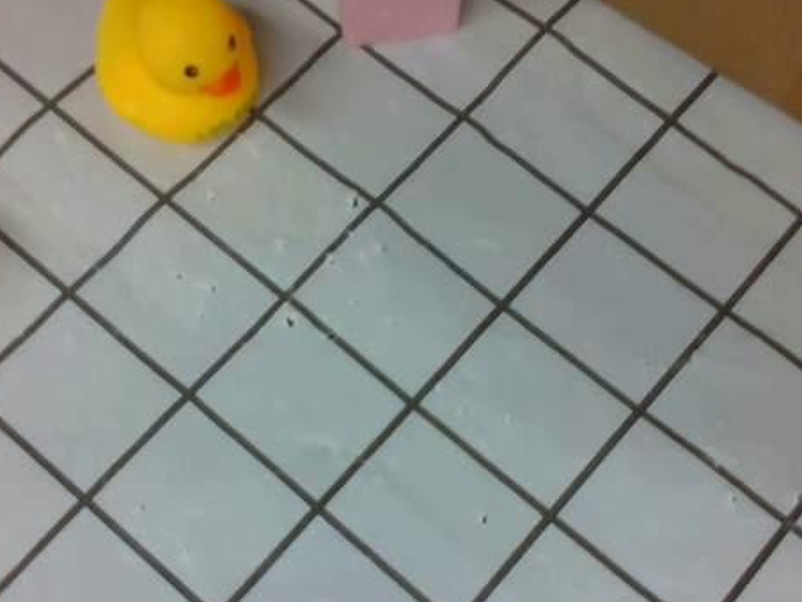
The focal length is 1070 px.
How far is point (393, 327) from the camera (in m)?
0.304
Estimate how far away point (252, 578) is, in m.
0.282
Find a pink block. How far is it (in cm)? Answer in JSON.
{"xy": [384, 7], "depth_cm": 31.7}
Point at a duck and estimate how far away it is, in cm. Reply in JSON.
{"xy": [178, 66], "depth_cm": 29.2}
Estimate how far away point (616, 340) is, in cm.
30.4
